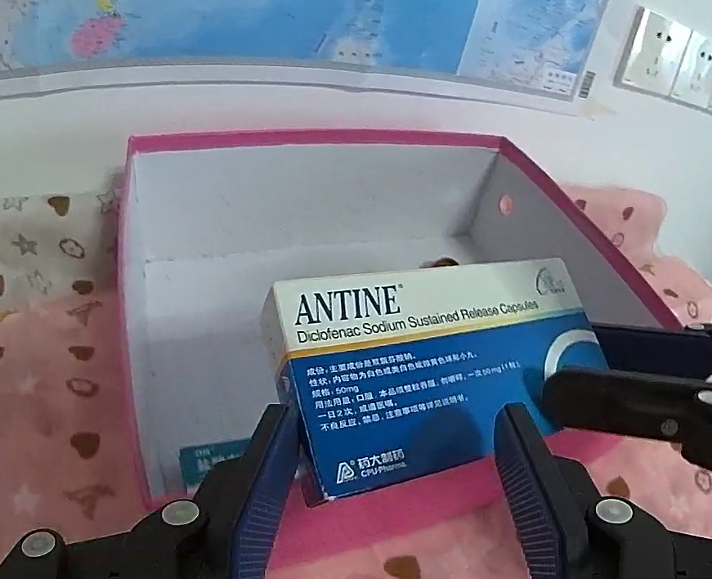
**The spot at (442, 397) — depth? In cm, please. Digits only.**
13.2

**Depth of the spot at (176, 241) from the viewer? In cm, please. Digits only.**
35.7

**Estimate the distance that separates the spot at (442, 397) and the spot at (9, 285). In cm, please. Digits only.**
35.7

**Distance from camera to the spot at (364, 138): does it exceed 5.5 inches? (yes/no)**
yes

